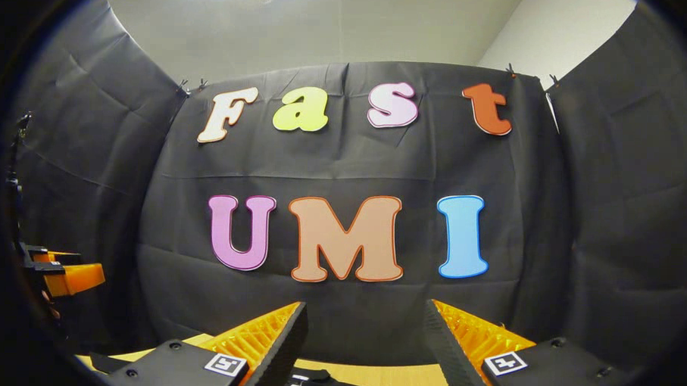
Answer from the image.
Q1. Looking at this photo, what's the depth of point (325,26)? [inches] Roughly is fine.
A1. That's 70 in.

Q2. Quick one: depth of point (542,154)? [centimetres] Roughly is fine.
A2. Maybe 67 cm.

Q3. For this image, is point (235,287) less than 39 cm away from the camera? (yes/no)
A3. No

